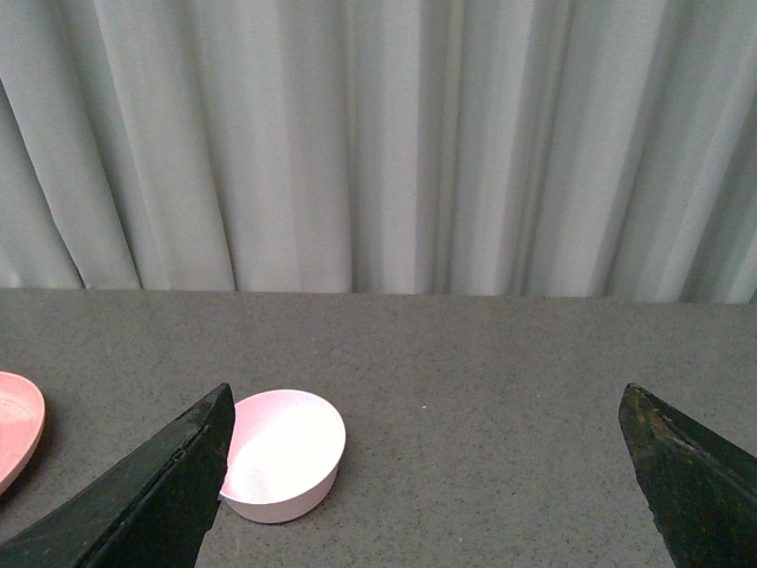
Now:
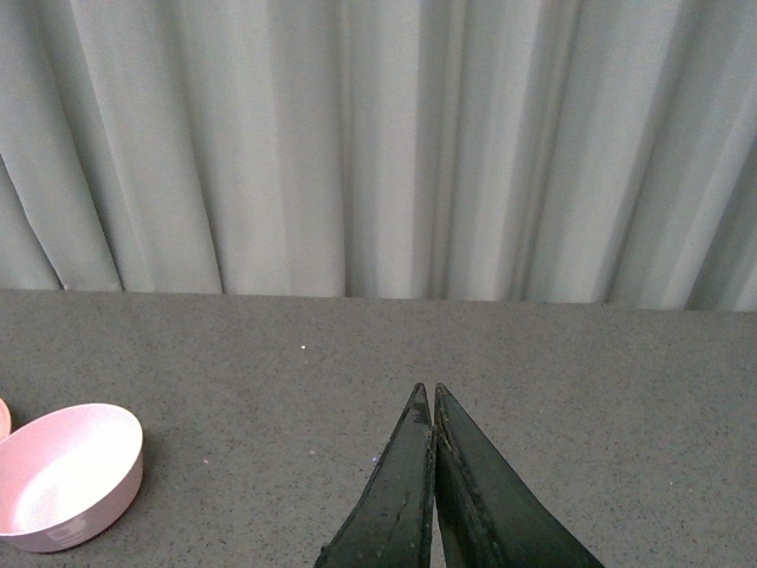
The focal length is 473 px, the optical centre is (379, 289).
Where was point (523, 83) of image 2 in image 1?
[518, 87]
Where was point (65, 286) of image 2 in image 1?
[87, 285]
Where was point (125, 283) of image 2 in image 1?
[144, 281]
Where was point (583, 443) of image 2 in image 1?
[578, 423]
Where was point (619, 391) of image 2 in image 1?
[612, 377]
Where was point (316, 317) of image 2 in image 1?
[324, 312]
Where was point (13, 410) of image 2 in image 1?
[45, 395]
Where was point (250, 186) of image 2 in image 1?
[261, 187]
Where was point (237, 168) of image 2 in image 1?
[249, 171]
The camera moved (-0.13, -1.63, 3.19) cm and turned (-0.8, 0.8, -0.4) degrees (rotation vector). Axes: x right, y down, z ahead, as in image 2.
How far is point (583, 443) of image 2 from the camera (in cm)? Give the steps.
In image 1: (578, 423)
Lens distortion: small
Corrected for the turn = (578, 423) rotated by (0.8, -0.8, 0.4) degrees = (569, 416)
Disparity in y = 416 - 443 = -27 px
Pixels from centre = 416 - 289 = 127 px
Depth = (focal length * move down - pixels from centre * move ahead) / disparity = (473 * (-1.63) - 127 * 3.19) / (-27) = (-770.99 - 405.13) / (-27) = -1176.12 / (-27) = 43.6 cm
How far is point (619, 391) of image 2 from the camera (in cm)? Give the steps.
In image 1: (612, 377)
Lens distortion: small
Corrected for the turn = (612, 377) rotated by (0.8, -0.8, 0.4) degrees = (603, 371)
Disparity in y = 371 - 391 = -20 px
Pixels from centre = 371 - 289 = 82 px
Depth = (focal length * move down - pixels from centre * move ahead) / disparity = (473 * (-1.63) - 82 * 3.19) / (-20) = (-770.99 - 261.58) / (-20) = -1032.57 / (-20) = 51.6 cm
